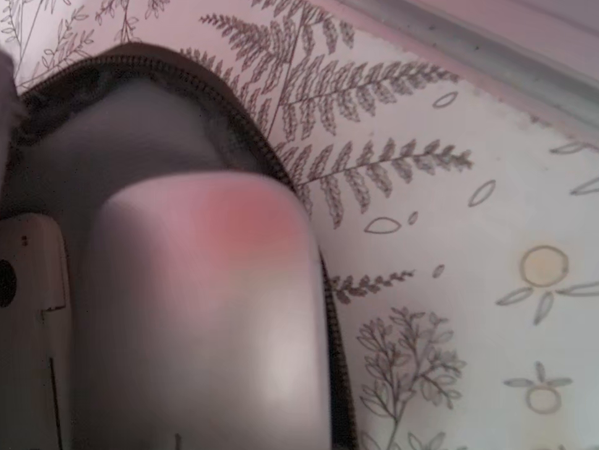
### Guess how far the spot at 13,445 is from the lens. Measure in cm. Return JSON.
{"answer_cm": 11}

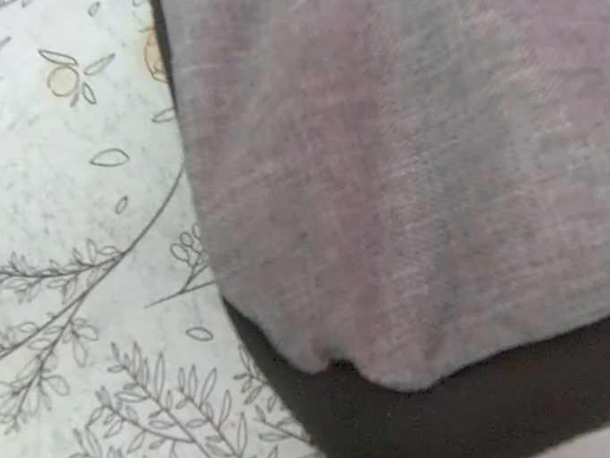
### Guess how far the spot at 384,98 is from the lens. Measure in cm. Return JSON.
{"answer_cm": 10}

